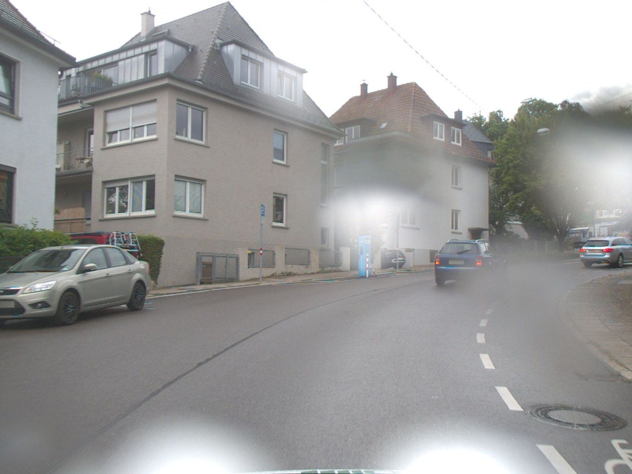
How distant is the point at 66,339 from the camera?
10.2m

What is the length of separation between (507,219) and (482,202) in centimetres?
707

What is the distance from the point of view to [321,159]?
34.5 meters

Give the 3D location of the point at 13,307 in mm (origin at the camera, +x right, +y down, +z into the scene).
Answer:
(-5367, 1182, 11336)

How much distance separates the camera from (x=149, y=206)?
3068 centimetres

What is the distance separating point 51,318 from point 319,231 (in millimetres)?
22987

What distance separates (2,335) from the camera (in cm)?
1091

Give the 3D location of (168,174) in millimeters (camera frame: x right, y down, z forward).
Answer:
(-5965, -2406, 25752)

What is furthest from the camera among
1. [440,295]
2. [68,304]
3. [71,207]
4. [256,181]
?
[71,207]

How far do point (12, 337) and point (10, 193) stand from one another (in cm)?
937

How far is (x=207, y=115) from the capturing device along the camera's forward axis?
27.8 m

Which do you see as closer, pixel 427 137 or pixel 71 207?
pixel 71 207

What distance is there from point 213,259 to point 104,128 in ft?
24.4

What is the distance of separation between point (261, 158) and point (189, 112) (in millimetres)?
4656

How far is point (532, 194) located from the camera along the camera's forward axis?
47939mm

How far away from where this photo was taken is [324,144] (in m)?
35.0

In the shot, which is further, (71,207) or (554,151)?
(554,151)

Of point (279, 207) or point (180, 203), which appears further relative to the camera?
point (279, 207)

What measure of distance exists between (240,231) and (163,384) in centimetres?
2248

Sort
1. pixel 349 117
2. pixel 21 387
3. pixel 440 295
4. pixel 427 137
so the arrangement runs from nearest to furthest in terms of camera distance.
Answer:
pixel 21 387 < pixel 440 295 < pixel 427 137 < pixel 349 117

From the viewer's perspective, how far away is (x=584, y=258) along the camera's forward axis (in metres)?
31.2

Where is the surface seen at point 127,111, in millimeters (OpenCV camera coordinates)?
(-8167, -5206, 27675)

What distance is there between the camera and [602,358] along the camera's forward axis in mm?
8525
